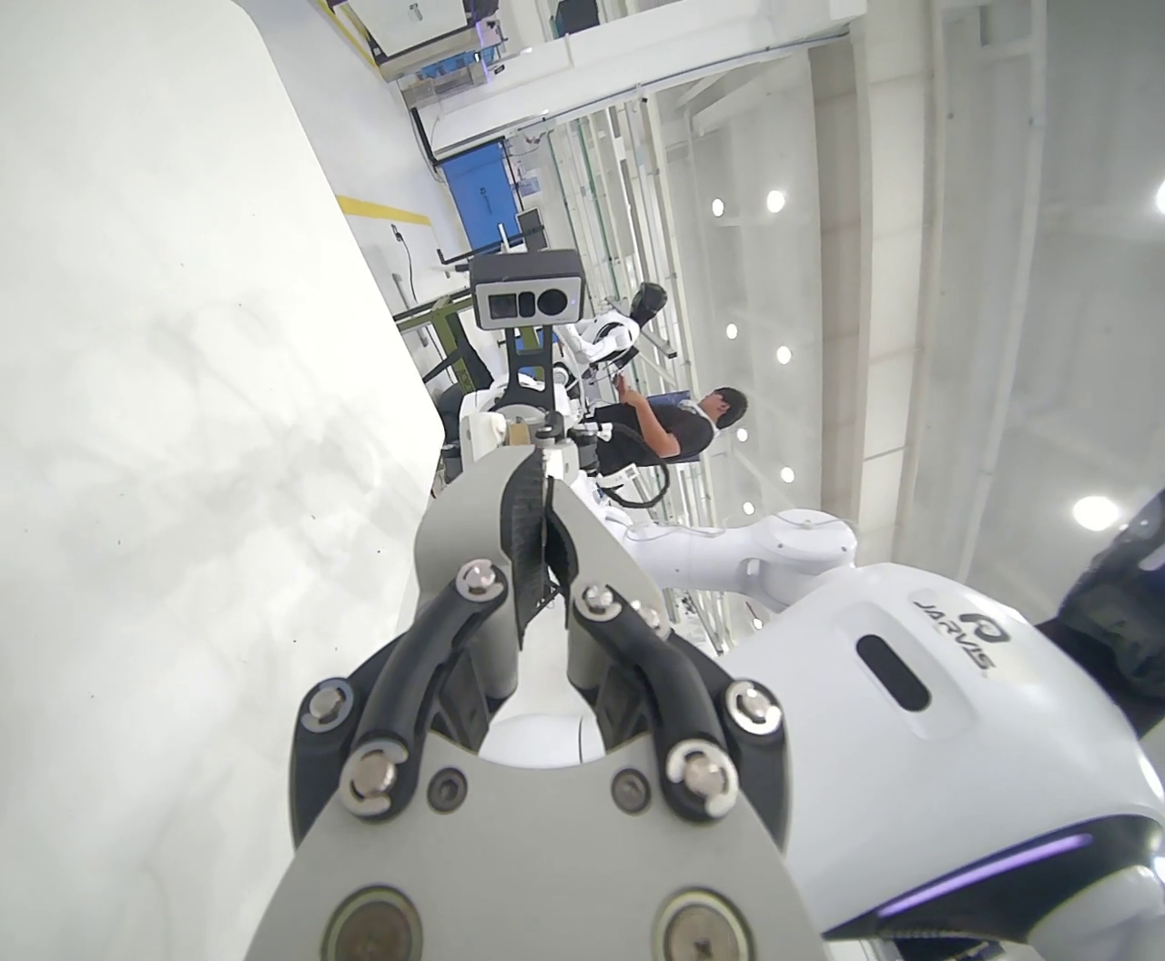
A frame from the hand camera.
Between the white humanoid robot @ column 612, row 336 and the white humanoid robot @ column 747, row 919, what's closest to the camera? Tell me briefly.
The white humanoid robot @ column 747, row 919, by the look of it.

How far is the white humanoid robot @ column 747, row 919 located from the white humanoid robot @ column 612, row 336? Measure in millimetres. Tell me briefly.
It comes to 2700 mm.

